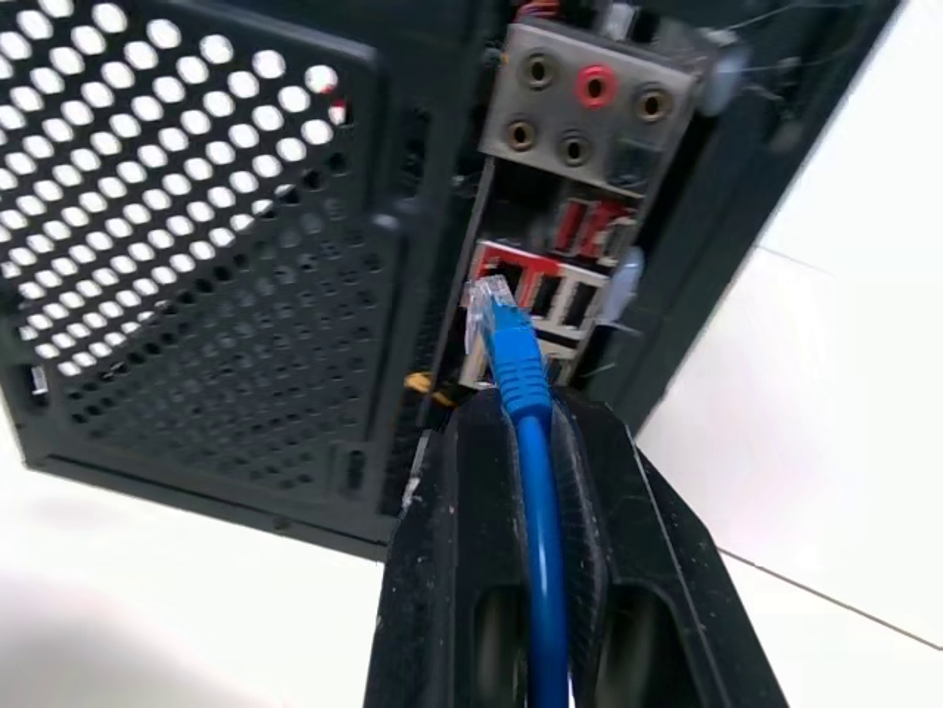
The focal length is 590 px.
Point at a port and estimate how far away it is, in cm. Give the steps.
Location: (584, 294)
Edge pixels: (571, 326), (588, 285)
Span in the image = √((588 - 571)² + (326 - 285)²) = 44 px
Actual span ≈ 1.1 cm
Distance from the camera = focal length · actual span / span in the image = 590 · 1.1 / 44 = 14.8 cm
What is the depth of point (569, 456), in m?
0.071
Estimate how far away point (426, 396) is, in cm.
16.3
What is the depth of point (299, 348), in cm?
15.8
